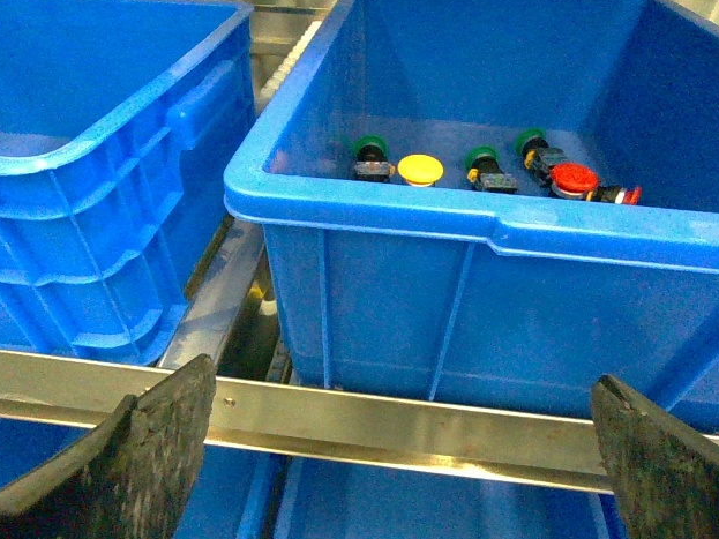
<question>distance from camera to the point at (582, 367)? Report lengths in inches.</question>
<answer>9.9 inches, roughly.</answer>
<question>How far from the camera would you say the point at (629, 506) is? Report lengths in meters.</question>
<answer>Roughly 0.091 meters.</answer>
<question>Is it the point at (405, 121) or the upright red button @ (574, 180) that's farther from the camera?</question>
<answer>Farther: the point at (405, 121)</answer>
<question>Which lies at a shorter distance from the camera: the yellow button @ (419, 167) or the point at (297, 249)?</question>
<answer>The point at (297, 249) is closest.</answer>
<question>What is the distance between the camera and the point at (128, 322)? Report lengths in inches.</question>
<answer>That's 11.6 inches.</answer>
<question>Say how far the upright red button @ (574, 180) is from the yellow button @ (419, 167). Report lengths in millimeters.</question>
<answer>Best guess: 163 millimeters.</answer>
